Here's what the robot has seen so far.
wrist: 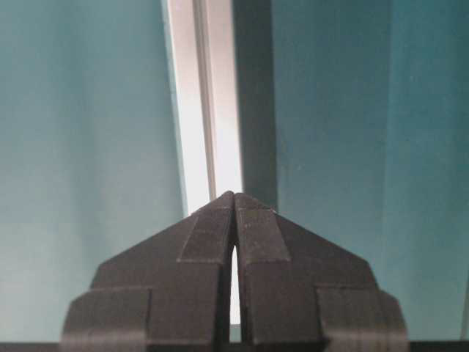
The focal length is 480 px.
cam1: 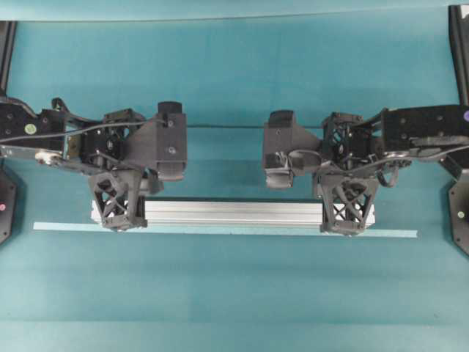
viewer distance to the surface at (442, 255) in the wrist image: 318 mm.
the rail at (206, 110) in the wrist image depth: 243 mm.
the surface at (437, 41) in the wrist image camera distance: 268 mm.
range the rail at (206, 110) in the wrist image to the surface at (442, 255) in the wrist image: 192 mm.
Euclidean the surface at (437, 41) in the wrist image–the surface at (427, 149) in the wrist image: 64 mm.
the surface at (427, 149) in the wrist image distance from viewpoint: 292 mm.
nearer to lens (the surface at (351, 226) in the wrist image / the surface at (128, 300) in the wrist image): The surface at (128, 300) in the wrist image.
